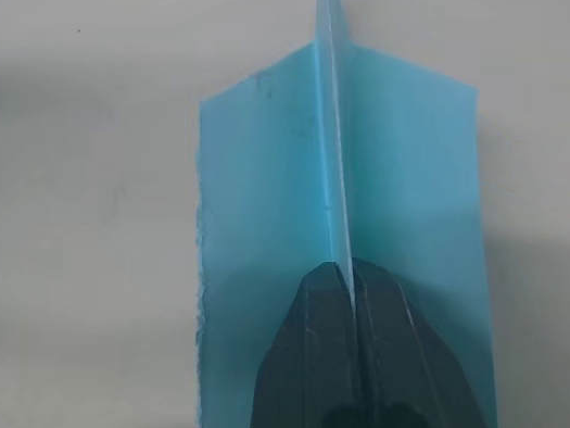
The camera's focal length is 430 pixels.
The spot at pixel x=473, y=322 — depth?
[1] 0.18 m
[2] 0.04 m
[3] 0.09 m
[4] 0.02 m
[3]
how far away is the spot at pixel x=363, y=53 from the camera in this shot
[1] 0.11 m
[2] 0.03 m
[3] 0.05 m
[1]
How far is the spot at pixel x=290, y=252 located from the spot at pixel x=473, y=322?
[1] 0.08 m
[2] 0.02 m
[3] 0.04 m
[3]
Is distance camera to the spot at pixel x=226, y=108 smaller than 0.2 m?
[1] Yes
[2] No
[1]
In this image, is the spot at pixel x=257, y=222 over 0.06 m away from the camera?
[1] No
[2] Yes
[2]
Does the spot at pixel x=469, y=115 sit beyond the 0.065 m mark from the camera?
[1] No
[2] Yes
[2]
Depth reading at the spot at pixel x=290, y=252?
[1] 0.03 m
[2] 0.10 m
[3] 0.01 m
[4] 0.05 m
[2]
